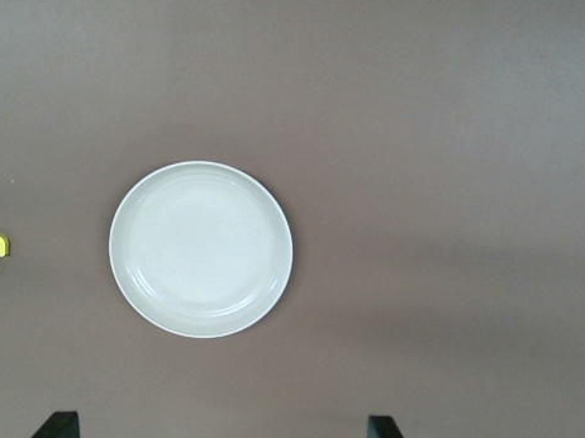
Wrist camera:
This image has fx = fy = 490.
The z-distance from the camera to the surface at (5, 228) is 533 mm.
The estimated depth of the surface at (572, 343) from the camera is 589 mm.
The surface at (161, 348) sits 571 mm from the camera.
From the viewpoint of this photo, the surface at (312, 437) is 603 mm away.
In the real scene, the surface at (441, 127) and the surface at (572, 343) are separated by 305 mm, point to point.
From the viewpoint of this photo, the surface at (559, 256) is 567 mm away.
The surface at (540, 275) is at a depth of 571 mm.
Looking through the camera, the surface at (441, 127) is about 532 mm away.
